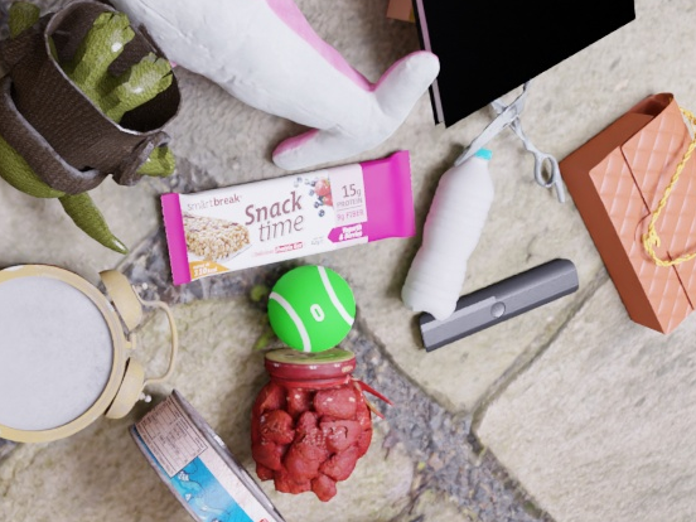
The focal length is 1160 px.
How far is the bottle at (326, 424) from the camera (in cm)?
88.9
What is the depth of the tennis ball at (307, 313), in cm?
86.7
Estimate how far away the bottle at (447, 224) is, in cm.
90.3
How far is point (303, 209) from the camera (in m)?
0.86
